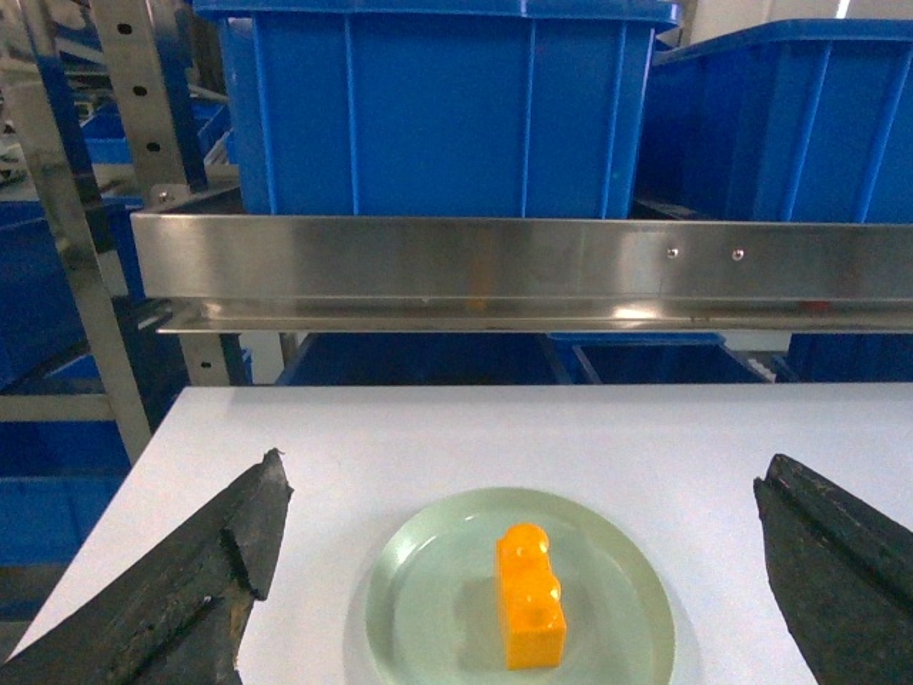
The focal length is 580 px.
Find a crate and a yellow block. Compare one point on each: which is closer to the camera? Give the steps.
Crate: at (422, 107), depth ≈ 43.2 cm
Yellow block: at (534, 628), depth ≈ 30.8 cm
Compare the depths: 30.8 < 43.2
Closer: yellow block
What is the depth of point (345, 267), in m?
0.475
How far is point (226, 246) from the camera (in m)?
0.465
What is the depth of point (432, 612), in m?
0.356
